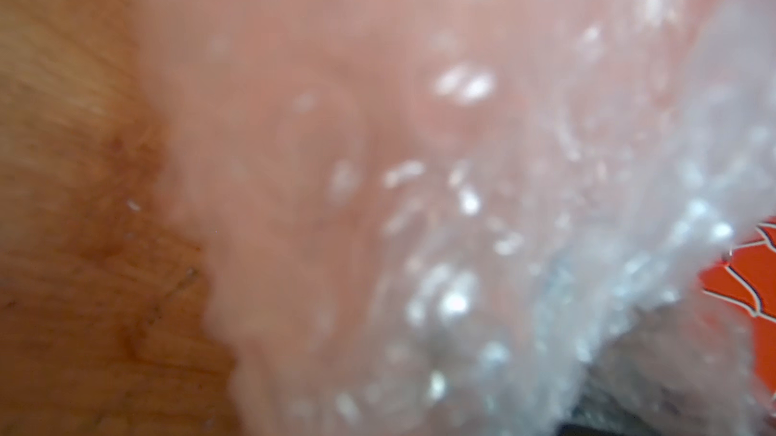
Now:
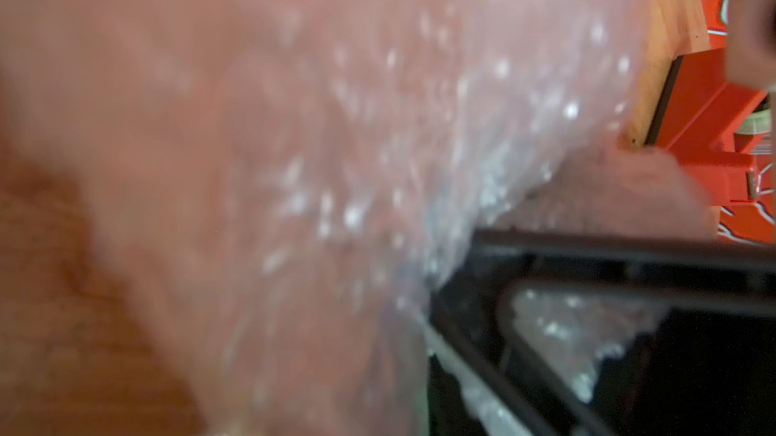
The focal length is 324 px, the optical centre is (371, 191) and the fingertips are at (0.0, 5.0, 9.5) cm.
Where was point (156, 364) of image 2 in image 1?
[198, 431]
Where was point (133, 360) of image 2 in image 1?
[174, 428]
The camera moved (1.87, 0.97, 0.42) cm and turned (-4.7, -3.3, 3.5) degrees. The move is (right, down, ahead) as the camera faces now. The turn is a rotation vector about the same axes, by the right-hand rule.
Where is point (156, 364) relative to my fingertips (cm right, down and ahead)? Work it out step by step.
Match in image 1: (198, 431)
Lens distortion: small
Without the rotation = (198, 431) rotated by (4.7, 3.3, -3.5) degrees = (243, 395)
Parallax in x = 243 − 156 = 87 px
Pixels from centre = 243 − 371 = -128 px
Depth = (focal length × move right − pixels from centre × move ahead) / parallax = (324 × 1.87 − (-128) × 0.42) / 87 = (605.88 − (-53.76)) / 87 = 659.64 / 87 = 7.6 cm
Right of the camera ≈ -5.1 cm
Down from the camera ≈ 3.8 cm
From the fingertips = (right, down, depth) − fingertips = (-5.1, 3.8, 7.6) − (0.0, 5.0, 9.5) = (-5.1, -1.2, -1.9) cm
Between the fingers? no
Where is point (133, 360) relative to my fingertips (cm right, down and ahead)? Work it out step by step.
Match in image 1: (174, 428)
Lens distortion: small
Without the rotation = (174, 428) rotated by (4.7, 3.3, -3.5) degrees = (221, 393)
Parallax in x = 221 − 133 = 88 px
Pixels from centre = 221 − 371 = -150 px
Depth = (focal length × move right − pixels from centre × move ahead) / parallax = (324 × 1.87 − (-150) × 0.42) / 88 = (605.88 − (-63)) / 88 = 668.88 / 88 = 7.6 cm
Right of the camera ≈ -5.6 cm
Down from the camera ≈ 3.7 cm
From the fingertips = (right, down, depth) − fingertips = (-5.6, 3.7, 7.6) − (0.0, 5.0, 9.5) = (-5.6, -1.3, -1.9) cm
Between the fingers? no
